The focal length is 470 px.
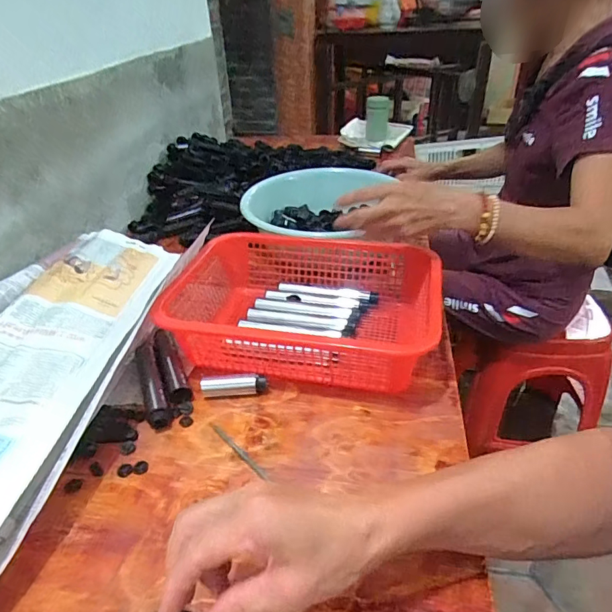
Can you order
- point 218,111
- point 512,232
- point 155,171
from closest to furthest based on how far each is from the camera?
point 512,232 < point 155,171 < point 218,111

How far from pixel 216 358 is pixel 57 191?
16.25 inches

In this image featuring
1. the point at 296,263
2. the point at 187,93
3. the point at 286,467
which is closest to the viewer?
the point at 286,467

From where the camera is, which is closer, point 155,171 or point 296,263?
point 296,263

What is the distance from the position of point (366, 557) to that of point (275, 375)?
296 mm

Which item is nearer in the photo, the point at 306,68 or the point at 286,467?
the point at 286,467

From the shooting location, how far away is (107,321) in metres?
0.584

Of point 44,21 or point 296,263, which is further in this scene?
point 44,21

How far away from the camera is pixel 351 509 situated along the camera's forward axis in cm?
30.6

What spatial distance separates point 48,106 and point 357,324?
0.569 metres

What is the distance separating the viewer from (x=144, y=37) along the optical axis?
1.475 m

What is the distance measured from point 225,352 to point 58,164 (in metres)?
0.446

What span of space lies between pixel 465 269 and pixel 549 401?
0.661m

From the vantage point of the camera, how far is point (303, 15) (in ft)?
6.242

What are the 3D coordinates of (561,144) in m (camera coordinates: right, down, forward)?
(0.384, -0.243, 0.699)

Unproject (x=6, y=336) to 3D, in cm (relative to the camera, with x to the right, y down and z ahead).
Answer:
(-34.1, 3.4, 53.2)

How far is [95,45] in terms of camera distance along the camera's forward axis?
60.85 inches

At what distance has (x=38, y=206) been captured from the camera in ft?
2.285

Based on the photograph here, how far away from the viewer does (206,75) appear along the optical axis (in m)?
1.308

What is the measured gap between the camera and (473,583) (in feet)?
1.215

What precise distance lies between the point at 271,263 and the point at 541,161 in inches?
17.85

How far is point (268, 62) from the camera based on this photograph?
6.581 ft

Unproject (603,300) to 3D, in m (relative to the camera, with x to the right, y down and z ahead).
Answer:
(1.081, -0.020, 1.693)
